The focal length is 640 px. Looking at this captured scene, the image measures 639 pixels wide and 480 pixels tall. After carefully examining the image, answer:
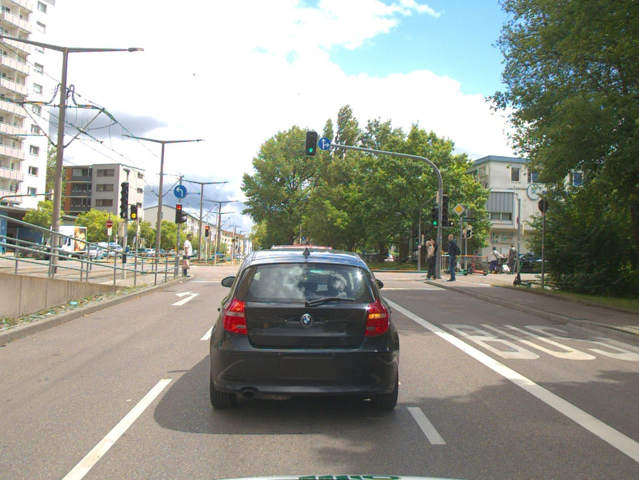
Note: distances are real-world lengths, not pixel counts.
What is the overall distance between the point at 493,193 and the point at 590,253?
142 ft

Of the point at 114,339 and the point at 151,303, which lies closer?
the point at 114,339

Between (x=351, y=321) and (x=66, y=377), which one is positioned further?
(x=66, y=377)

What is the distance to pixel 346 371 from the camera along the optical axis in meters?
5.23

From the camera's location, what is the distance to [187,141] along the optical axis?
173 feet

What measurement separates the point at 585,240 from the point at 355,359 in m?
17.7

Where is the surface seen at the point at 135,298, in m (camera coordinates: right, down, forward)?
(-4.82, 1.46, 16.85)

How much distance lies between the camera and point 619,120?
14.4m

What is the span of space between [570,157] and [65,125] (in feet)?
72.2

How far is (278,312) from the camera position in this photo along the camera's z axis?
5.35m

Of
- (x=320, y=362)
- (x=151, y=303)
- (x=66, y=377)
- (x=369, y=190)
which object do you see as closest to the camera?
(x=320, y=362)

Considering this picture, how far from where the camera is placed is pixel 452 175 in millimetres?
55518

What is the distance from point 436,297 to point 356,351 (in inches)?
557

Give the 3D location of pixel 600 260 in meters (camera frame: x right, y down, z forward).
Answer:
(8.84, 0.62, 20.33)

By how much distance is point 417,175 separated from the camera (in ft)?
222

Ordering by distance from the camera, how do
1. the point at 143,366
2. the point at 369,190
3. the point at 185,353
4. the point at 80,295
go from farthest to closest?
the point at 369,190, the point at 80,295, the point at 185,353, the point at 143,366

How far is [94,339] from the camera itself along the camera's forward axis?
32.1 ft

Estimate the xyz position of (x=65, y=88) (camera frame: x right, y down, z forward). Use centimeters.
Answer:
(-1123, -638, 2844)

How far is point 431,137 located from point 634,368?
176 feet

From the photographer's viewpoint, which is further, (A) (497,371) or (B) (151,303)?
(B) (151,303)

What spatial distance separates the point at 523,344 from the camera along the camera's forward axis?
1017 centimetres

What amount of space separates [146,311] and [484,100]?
32.0ft

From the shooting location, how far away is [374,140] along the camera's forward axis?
2826 inches
